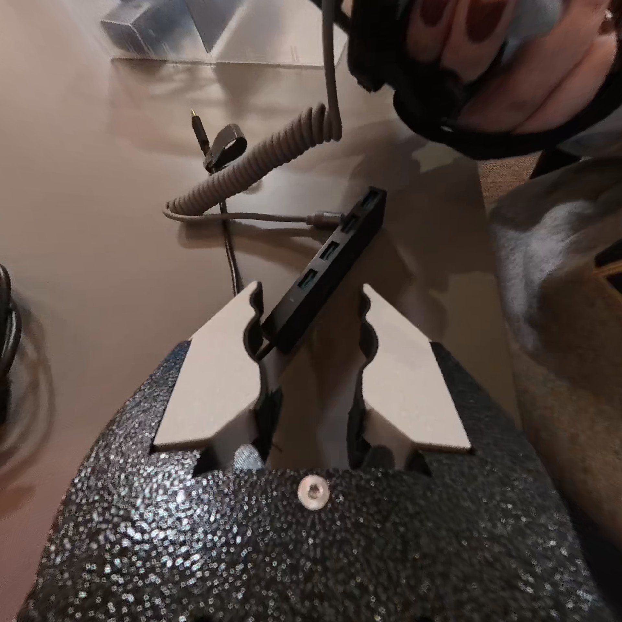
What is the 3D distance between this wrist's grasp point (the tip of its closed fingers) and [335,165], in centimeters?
11.1

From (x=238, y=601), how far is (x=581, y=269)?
24.2 cm

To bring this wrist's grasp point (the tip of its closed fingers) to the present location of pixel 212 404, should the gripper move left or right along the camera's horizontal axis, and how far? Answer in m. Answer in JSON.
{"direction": "left", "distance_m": 0.027}

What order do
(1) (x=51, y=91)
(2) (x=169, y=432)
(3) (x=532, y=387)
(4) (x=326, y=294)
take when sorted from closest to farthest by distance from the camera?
(2) (x=169, y=432), (4) (x=326, y=294), (3) (x=532, y=387), (1) (x=51, y=91)

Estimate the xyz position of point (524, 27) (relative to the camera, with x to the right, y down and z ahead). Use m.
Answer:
(0.063, -0.084, 0.077)

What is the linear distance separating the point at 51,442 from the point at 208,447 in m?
0.168

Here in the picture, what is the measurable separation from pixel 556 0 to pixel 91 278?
267 millimetres

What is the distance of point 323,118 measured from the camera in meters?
0.140

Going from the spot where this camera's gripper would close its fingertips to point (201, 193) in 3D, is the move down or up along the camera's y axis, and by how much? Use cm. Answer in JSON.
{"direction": "up", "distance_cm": 6.7}

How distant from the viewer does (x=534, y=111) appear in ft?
0.388

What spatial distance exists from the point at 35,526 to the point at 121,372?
86 mm

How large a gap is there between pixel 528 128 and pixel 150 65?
1.195ft

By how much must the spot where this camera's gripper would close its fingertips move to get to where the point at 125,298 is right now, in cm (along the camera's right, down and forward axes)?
(-13.1, 0.6, 3.2)

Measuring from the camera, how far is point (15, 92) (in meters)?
0.296

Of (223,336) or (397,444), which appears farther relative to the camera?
(223,336)

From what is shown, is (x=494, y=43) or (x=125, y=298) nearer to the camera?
(x=494, y=43)

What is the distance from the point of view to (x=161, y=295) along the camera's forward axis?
18.2cm

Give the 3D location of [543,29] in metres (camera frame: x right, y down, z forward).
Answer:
(0.067, -0.081, 0.075)

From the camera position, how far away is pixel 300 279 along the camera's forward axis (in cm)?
13.8

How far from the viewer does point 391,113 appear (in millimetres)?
213

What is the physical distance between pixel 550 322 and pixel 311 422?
0.604ft

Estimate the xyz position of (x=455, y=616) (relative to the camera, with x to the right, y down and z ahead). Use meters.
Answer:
(0.020, 0.043, 0.037)

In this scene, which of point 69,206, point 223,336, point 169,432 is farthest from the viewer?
point 69,206

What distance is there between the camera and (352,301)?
163mm

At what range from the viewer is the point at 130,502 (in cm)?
5.1

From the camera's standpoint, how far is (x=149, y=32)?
258mm

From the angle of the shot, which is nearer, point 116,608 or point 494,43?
point 116,608
